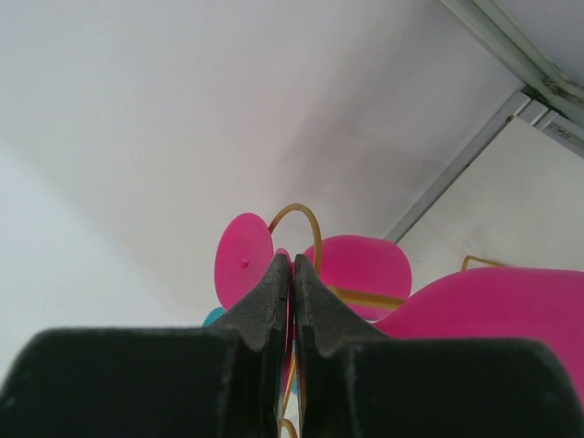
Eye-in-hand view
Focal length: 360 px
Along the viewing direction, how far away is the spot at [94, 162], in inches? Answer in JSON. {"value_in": 15.3}
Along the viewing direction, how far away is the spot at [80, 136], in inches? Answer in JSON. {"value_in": 14.4}
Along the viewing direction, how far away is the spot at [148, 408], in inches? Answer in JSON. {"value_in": 1.2}
